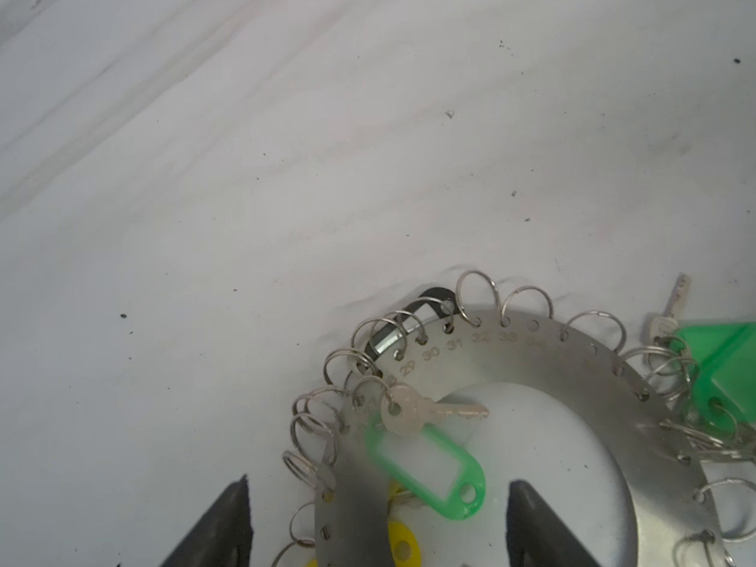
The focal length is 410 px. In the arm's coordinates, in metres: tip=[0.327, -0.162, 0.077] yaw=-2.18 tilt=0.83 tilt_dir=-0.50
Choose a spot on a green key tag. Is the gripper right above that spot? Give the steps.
Green key tag: pixel (426, 462)
Where the gripper would land: (395, 482)
Error right in the image: about 0.012 m
Error up in the image: about 0.006 m
Image right, in the arm's axes = (cos(yaw), sin(yaw)) = (cos(-2.18), sin(-2.18)) = (-0.572, -0.820)
Image up, in the arm's axes = (-sin(yaw), cos(yaw)) = (0.820, -0.572)
Move = error right * image right + error up * image up = 0.012 * (-0.572, -0.820) + 0.006 * (0.820, -0.572) = (-0.002, -0.013) m
New position = tip + move = (0.327, -0.162) + (-0.002, -0.013) = (0.325, -0.175) m
Length of the move = sqrt((-0.002)^2 + (-0.013)^2) = 0.013 m
Lined up (within 0.02 m)? 0.013 < 0.02, so yes
